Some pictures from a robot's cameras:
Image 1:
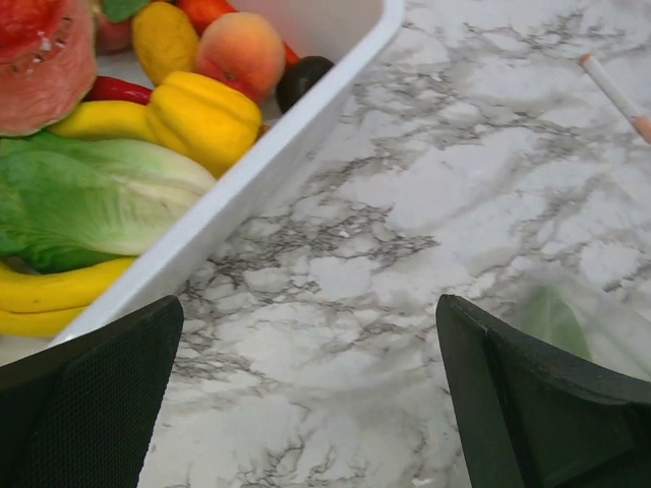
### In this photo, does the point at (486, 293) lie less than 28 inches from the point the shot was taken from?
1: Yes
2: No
1

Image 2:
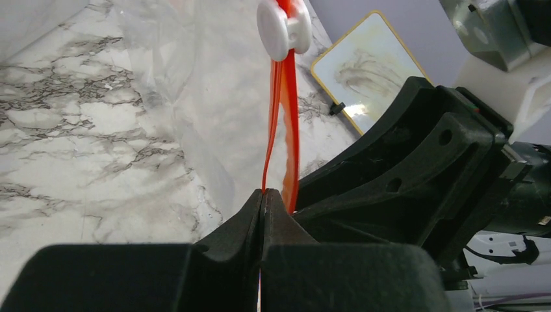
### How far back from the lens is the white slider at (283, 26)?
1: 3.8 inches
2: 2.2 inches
1

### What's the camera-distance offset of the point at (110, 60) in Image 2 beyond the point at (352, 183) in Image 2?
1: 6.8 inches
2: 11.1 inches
1

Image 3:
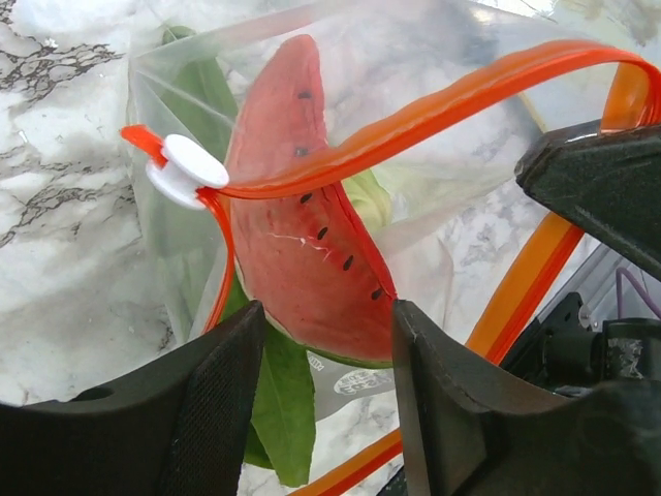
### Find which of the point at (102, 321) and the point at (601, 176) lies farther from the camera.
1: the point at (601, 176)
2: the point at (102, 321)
2

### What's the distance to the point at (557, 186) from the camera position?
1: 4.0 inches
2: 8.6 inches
1

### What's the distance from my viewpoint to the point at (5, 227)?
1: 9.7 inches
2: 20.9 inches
1

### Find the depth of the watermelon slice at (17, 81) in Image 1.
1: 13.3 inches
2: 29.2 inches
1

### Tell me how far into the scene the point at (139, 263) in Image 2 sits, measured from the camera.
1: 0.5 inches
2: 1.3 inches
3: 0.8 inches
2

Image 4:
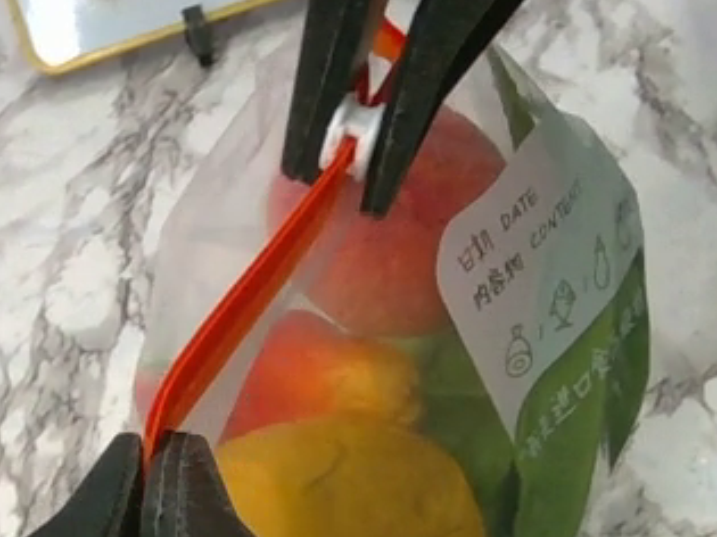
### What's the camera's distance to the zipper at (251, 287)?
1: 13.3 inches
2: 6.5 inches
2

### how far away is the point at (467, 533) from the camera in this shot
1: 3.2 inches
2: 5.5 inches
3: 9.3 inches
3

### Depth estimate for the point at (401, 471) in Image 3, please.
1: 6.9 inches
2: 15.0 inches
2

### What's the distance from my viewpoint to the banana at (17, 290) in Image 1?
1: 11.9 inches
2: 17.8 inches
1

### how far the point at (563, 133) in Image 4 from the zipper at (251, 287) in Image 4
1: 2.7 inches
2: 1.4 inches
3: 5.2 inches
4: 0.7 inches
3

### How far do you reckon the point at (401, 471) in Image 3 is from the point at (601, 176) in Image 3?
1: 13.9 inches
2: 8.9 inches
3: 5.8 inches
1

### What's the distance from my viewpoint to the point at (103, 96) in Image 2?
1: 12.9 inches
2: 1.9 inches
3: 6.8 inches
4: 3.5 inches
1

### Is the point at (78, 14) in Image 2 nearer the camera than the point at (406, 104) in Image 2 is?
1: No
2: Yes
1

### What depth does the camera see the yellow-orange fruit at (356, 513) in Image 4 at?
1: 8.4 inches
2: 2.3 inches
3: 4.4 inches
1

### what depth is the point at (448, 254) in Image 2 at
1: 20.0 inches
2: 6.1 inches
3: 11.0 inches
2

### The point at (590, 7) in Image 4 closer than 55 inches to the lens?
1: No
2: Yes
2

